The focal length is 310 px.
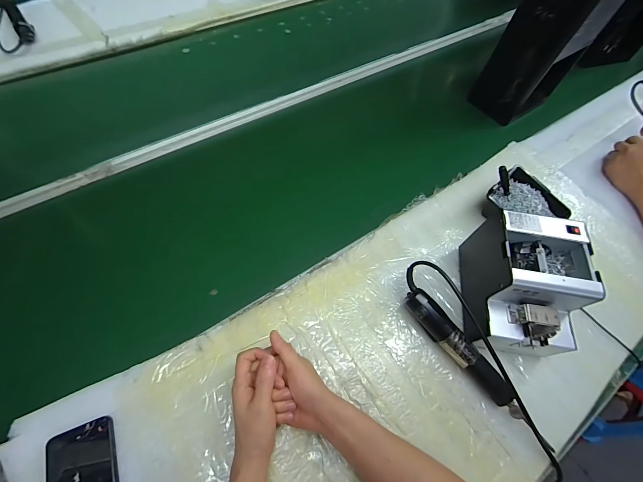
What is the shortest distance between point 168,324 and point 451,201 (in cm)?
68.6

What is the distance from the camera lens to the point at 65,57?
2.704ft

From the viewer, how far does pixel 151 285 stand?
0.697m

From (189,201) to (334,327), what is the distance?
18.78 inches

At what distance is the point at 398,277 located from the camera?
21.77 inches

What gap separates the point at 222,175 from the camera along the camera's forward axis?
30.18 inches

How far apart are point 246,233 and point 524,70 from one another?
0.748m

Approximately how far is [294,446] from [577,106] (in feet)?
3.628

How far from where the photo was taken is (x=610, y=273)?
0.598m

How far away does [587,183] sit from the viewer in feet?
2.293

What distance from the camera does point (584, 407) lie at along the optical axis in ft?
1.559

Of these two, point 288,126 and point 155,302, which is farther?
point 288,126

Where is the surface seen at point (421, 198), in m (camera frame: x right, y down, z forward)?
(0.210, -0.090, 0.643)

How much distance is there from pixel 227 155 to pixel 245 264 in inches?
11.00

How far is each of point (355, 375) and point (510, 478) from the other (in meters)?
0.245

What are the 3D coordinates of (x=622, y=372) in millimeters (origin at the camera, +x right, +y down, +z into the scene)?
(490, 214, 500)

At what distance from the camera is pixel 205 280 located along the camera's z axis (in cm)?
76.1

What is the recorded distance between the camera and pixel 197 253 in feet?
2.477

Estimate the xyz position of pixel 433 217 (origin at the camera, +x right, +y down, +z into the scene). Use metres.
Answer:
(0.228, -0.049, 0.626)

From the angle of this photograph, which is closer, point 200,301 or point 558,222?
point 558,222

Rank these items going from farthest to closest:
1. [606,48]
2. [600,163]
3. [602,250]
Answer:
1. [606,48]
2. [600,163]
3. [602,250]

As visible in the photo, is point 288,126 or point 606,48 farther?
point 606,48

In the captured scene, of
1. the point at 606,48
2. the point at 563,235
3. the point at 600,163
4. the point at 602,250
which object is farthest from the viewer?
the point at 606,48
